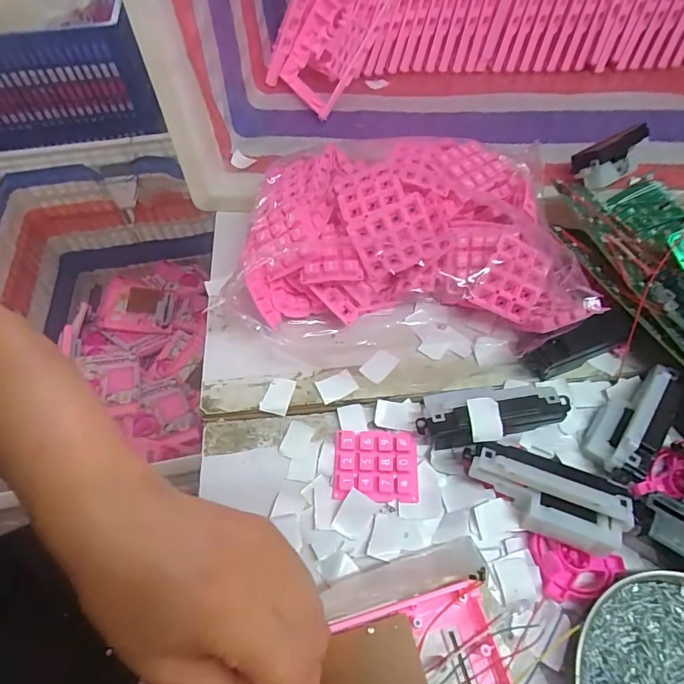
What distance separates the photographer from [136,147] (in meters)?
1.004

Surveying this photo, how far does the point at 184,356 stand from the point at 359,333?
762 millimetres

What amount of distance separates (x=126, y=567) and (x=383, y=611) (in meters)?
0.137

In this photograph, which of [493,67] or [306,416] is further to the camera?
[493,67]

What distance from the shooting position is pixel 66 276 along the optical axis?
1232 mm

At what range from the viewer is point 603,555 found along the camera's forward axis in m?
0.265

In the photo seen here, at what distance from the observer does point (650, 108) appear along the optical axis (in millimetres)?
528

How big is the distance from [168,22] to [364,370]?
31.9cm

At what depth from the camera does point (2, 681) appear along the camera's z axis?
0.310 m

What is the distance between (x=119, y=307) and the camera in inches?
42.39

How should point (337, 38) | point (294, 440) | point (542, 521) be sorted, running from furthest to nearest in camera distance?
1. point (337, 38)
2. point (294, 440)
3. point (542, 521)

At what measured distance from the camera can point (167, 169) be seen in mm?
1057

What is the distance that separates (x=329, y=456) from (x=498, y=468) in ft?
0.392

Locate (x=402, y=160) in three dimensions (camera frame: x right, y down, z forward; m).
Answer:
(0.053, -0.160, 0.383)

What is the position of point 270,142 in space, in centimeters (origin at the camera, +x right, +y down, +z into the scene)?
(-8.3, -23.4, 50.8)

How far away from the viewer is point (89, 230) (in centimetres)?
116.5

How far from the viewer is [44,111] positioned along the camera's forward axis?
1.577 metres

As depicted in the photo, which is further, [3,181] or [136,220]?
[136,220]

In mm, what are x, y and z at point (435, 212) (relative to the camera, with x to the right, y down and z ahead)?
(77, -107, 357)

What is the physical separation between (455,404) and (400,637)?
14.6 centimetres

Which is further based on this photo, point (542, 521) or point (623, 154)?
point (623, 154)

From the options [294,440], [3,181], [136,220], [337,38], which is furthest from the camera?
[136,220]

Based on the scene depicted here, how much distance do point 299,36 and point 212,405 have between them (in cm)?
51.9
